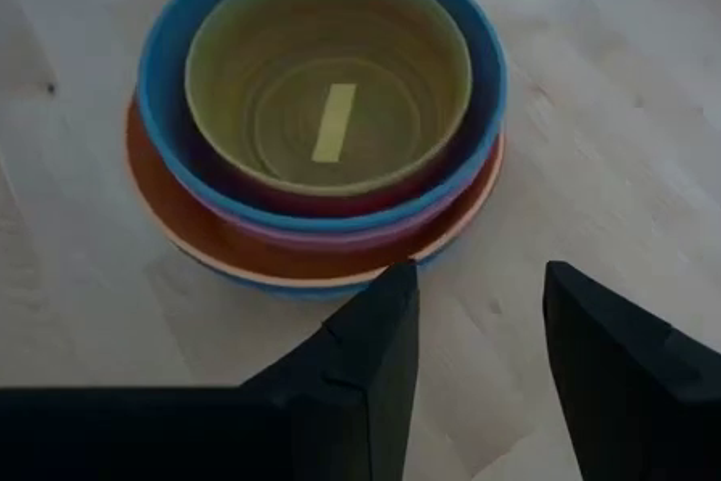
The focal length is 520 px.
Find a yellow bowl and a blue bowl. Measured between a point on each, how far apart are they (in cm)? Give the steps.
Yellow bowl: at (276, 79), depth ~ 26.6 cm
Blue bowl: at (160, 71), depth ~ 22.0 cm
Offset across the image ~ 3.7 cm
Depth offset = 26.6 - 22.0 = 4.6 cm
Straight-line distance = sqrt(offset across the image**2 + depth offset**2) = sqrt(3.7**2 + 4.6**2) = 5.9 cm
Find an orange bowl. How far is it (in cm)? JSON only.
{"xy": [148, 184], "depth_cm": 21.3}
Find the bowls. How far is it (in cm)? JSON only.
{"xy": [321, 143], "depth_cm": 26.0}
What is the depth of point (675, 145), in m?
0.34
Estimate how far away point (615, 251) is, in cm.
30.0
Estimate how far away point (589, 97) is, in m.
0.35
